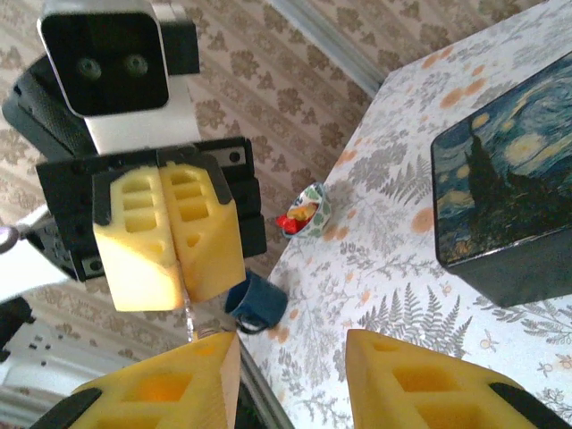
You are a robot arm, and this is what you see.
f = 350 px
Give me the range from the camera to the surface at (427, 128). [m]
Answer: 0.579 m.
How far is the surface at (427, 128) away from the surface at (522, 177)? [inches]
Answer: 13.0 in.
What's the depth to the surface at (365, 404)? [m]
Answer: 0.073 m.
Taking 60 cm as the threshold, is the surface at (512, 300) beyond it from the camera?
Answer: Nope.
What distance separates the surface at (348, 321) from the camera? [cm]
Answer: 48.1 cm.
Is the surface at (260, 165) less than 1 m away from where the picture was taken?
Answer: Yep.
